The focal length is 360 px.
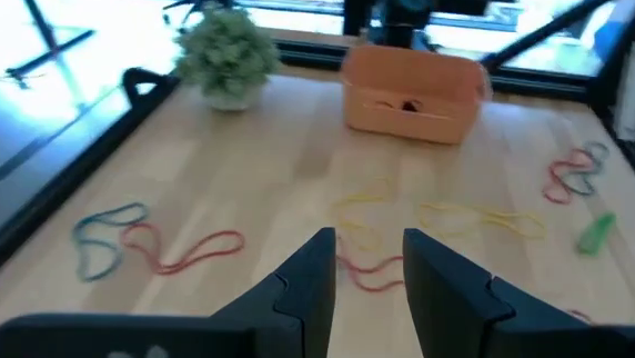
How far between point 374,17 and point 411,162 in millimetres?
286

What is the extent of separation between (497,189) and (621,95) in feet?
1.047

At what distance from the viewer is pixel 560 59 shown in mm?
696

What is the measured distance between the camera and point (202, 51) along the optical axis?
470mm

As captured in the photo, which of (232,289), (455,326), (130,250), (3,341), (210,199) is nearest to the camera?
(3,341)

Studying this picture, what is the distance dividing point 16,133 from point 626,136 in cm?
248.2

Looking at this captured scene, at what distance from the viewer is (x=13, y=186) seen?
5.357 feet

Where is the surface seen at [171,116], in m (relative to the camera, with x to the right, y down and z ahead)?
(-0.222, -0.095, 0.551)

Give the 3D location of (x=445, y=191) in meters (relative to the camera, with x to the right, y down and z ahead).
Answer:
(0.162, 0.016, 0.450)

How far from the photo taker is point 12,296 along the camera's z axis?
0.332 m

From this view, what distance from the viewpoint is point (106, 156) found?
18.72 inches

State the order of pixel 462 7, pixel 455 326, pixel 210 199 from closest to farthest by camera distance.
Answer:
pixel 455 326, pixel 210 199, pixel 462 7

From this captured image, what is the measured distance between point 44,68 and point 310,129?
8.868 ft

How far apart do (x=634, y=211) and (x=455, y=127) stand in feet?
0.788

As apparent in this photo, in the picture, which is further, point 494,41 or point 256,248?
point 494,41

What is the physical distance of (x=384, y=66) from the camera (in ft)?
1.933

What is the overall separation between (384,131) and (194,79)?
0.891 ft

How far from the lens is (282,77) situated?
2.140 ft

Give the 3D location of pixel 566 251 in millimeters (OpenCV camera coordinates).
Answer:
(275, 80, 385)

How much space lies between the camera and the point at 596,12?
20.74 inches

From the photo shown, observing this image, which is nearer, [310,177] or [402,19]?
[310,177]

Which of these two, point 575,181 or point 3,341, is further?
point 575,181

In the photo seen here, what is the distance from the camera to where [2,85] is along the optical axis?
225.1 centimetres
